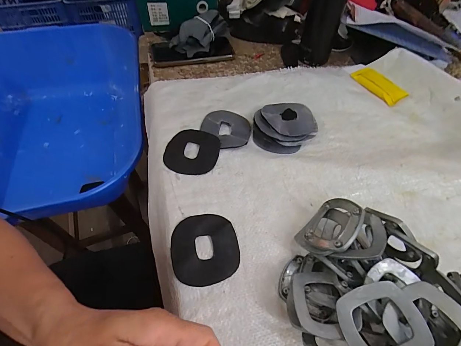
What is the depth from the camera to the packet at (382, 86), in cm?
49.2
